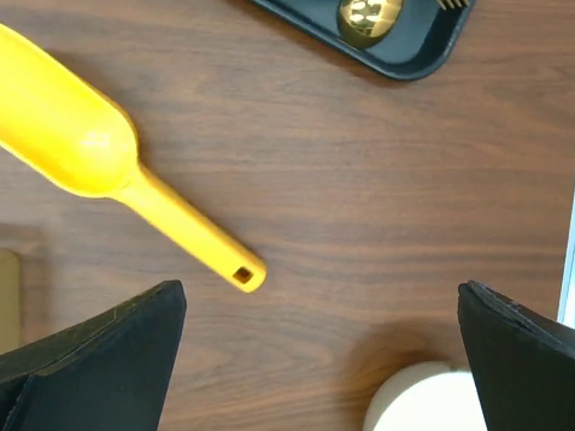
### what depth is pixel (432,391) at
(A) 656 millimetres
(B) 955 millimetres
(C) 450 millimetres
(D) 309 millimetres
D

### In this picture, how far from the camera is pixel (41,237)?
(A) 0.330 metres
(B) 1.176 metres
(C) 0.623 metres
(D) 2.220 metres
A

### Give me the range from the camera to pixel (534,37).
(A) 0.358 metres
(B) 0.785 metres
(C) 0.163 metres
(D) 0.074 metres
A

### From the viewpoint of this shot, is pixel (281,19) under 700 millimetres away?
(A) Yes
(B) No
A

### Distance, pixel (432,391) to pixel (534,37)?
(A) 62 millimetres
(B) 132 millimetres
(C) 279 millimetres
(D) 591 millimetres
C

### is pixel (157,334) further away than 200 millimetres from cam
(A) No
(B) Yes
A

